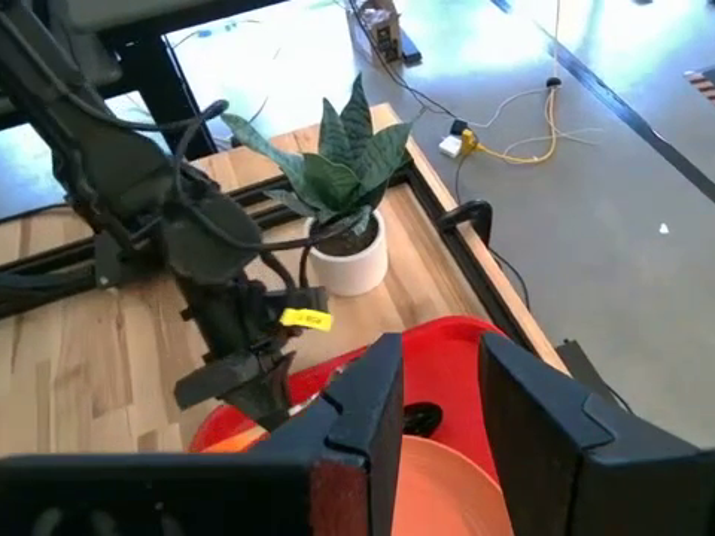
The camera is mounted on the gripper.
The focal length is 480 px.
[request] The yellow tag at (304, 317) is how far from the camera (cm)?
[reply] About 42.6 centimetres
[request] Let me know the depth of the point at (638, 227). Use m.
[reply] About 1.643 metres
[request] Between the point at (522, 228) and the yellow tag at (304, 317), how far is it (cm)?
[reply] About 143.8 centimetres
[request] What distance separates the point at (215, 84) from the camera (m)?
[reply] About 2.386 metres
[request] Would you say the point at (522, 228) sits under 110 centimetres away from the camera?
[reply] No
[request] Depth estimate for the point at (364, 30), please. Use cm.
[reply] About 226.6 centimetres
